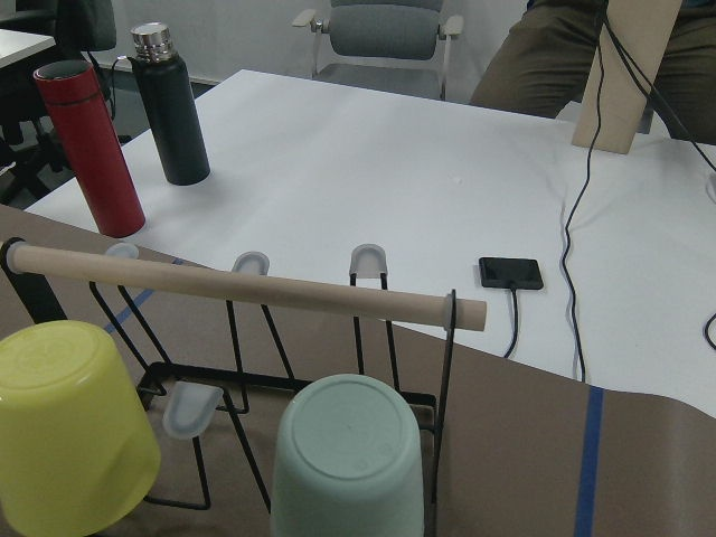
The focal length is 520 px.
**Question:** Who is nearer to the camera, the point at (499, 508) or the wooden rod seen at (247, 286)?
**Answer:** The wooden rod seen at (247, 286).

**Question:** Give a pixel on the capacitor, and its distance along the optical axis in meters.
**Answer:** This image doesn't seem to have a capacitor in it.

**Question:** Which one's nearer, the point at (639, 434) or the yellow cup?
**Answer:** The yellow cup.

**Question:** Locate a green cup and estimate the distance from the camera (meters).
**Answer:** (349, 459), 0.199 metres

